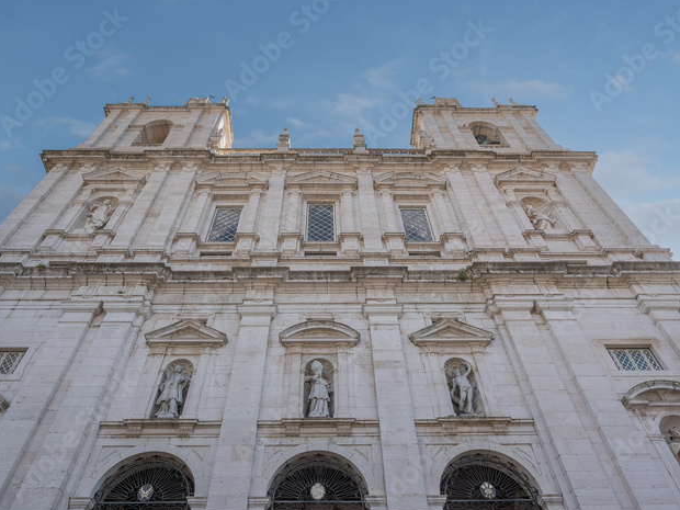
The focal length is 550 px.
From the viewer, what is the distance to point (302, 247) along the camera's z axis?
1886cm

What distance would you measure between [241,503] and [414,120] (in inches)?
885

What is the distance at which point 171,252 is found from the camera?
18.2 metres

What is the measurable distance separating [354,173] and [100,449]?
1395 centimetres

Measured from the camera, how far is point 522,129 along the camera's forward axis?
2628cm

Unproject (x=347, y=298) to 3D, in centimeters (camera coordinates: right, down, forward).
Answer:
(23, 130, 1643)

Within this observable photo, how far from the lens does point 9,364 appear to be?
47.5ft

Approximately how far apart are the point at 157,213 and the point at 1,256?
496 cm

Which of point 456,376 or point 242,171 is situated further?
point 242,171

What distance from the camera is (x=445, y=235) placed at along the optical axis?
18.9 metres

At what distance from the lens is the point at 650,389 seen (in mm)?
13372

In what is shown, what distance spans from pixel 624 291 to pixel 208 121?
764 inches

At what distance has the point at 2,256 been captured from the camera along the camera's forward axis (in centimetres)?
1742

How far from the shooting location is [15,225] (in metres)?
19.1

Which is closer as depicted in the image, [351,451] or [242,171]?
[351,451]

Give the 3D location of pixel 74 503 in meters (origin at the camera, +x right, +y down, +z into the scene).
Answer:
(-5.52, 5.18, 11.59)

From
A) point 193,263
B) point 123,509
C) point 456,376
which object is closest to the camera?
point 123,509

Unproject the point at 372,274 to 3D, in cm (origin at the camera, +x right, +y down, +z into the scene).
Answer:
(98, 58, 1650)

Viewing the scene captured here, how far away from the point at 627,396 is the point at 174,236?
14.5m

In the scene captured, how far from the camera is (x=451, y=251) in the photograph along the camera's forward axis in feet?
60.7

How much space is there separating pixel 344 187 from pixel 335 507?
12.6 meters

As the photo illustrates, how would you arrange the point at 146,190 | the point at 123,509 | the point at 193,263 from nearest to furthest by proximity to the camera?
the point at 123,509 → the point at 193,263 → the point at 146,190
